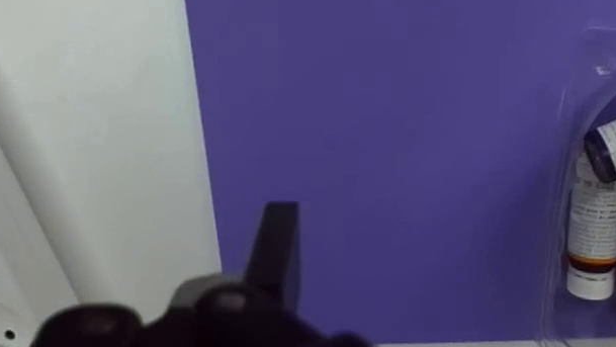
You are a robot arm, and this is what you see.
1. Has the spot at pixel [553, 185] got more than 20 cm of space between it and the camera?
yep
2. What distance is the spot at pixel [364, 223] from the camera at? Give it in cm.
It's roughly 37.4 cm from the lens.
3. What's the camera's distance to the spot at pixel [472, 20]? Give it in cm.
Roughly 33.7 cm from the viewpoint.
